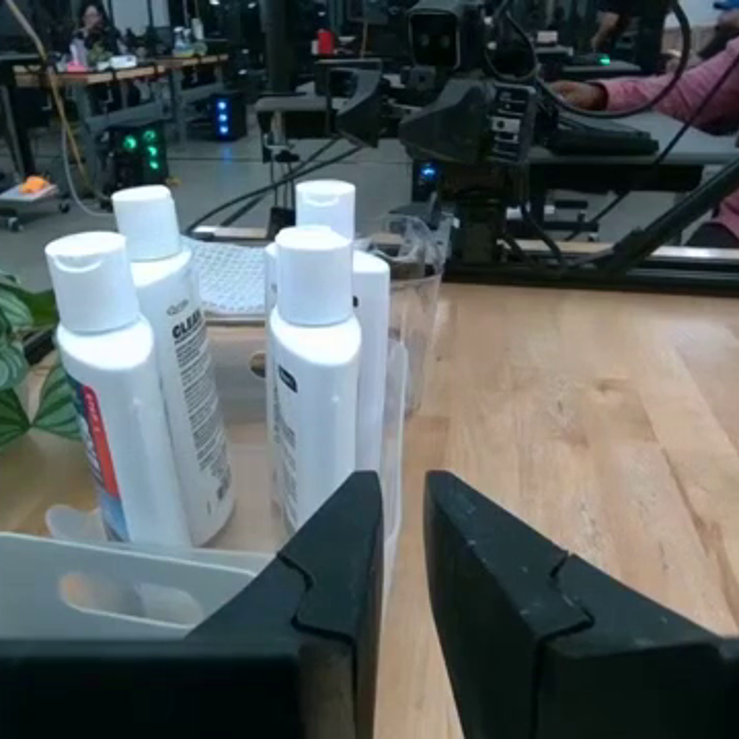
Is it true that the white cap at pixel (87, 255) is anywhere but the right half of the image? yes
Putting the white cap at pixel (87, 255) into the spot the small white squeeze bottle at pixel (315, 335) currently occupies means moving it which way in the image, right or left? right
